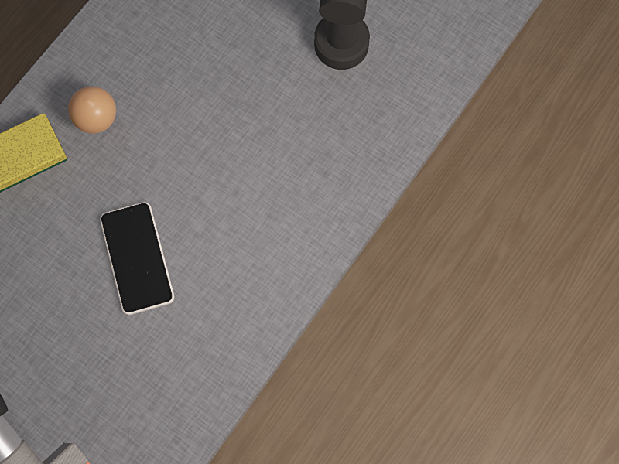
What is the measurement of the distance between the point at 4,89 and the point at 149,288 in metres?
1.20

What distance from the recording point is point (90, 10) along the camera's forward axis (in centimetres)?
156.6

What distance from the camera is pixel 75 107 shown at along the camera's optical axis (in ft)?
4.78

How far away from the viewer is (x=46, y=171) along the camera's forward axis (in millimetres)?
1494

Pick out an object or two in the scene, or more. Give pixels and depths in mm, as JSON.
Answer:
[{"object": "ball", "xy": [92, 110], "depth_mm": 1452}]

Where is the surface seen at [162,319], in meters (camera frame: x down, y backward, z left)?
(0.120, -1.433, 0.202)

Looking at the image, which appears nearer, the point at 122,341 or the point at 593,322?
the point at 122,341

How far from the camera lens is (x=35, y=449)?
54.50 inches

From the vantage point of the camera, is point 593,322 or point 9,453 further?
point 593,322

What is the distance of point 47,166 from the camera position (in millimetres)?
1484

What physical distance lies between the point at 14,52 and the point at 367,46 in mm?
1248

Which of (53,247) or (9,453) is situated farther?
(53,247)

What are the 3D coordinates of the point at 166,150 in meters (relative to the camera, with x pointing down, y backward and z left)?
(-0.117, -1.503, 0.205)

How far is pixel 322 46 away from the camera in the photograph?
4.954ft

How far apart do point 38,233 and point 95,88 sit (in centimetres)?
21.8

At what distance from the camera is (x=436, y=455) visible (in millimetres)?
2212

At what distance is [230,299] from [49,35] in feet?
4.25

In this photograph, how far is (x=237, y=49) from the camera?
60.92 inches
